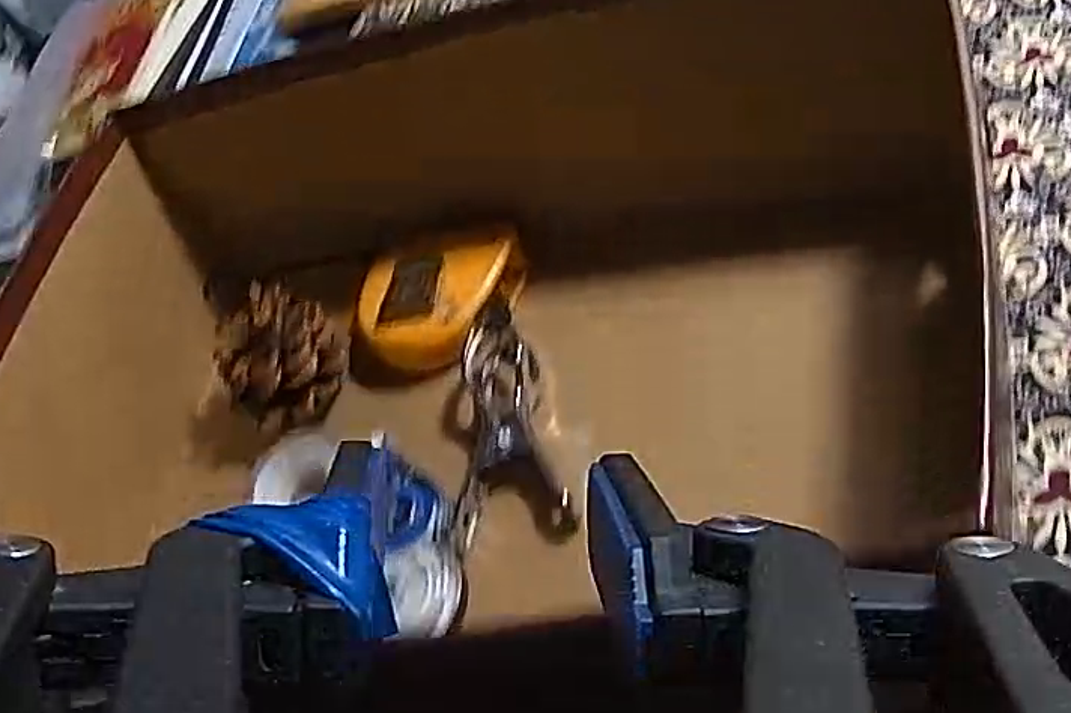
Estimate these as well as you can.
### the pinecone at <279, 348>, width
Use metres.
It's about 0.052 m across.

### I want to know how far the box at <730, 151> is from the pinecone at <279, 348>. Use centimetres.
Estimated: 17.3 cm.

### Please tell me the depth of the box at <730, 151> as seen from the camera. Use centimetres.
Depth: 37.4 cm.

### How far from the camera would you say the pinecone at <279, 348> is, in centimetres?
39.5 cm, roughly.

